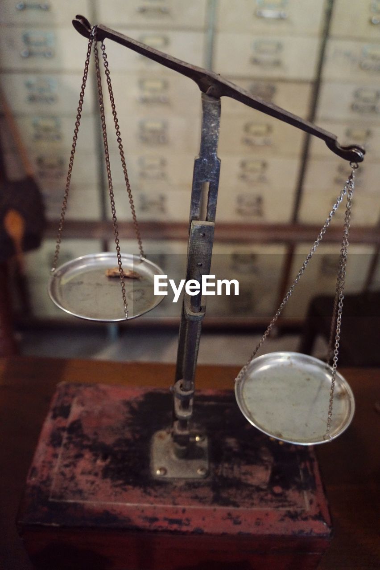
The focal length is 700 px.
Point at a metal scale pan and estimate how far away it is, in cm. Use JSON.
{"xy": [293, 398], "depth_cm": 53.6}
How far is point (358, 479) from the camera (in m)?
0.59
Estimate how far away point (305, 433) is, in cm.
51.0
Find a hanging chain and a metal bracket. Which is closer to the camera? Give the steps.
Hanging chain: at (109, 175), depth ≈ 47.2 cm
Metal bracket: at (177, 463), depth ≈ 54.4 cm
Depths: 47.2 < 54.4
Closer to the camera: hanging chain
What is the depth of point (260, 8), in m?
0.77
